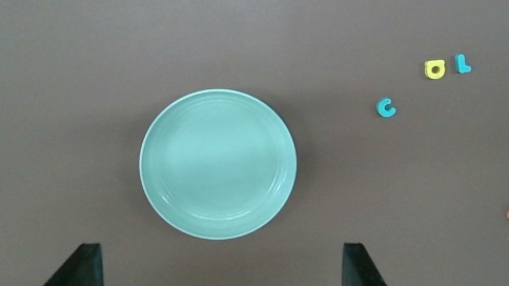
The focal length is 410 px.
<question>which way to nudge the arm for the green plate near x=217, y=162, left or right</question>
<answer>left</answer>
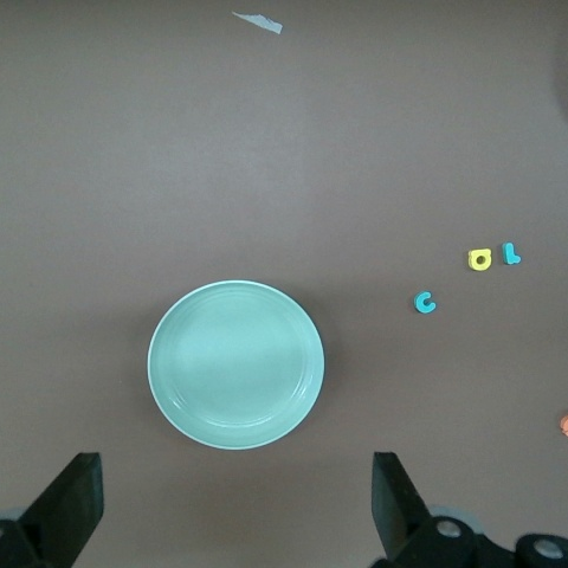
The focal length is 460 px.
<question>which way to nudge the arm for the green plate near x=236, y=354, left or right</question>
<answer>left</answer>
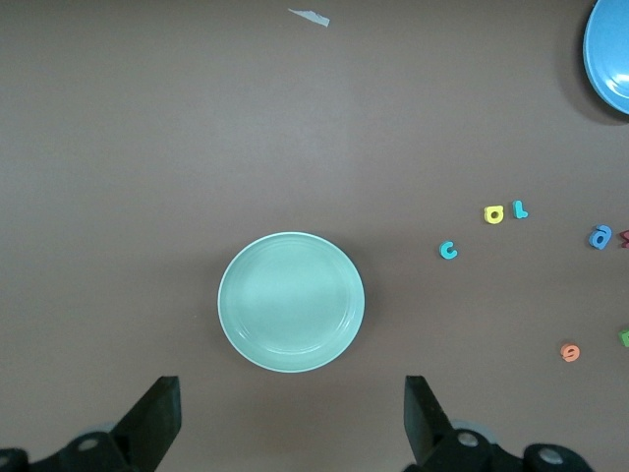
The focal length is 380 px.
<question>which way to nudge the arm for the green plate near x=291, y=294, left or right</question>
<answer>left</answer>
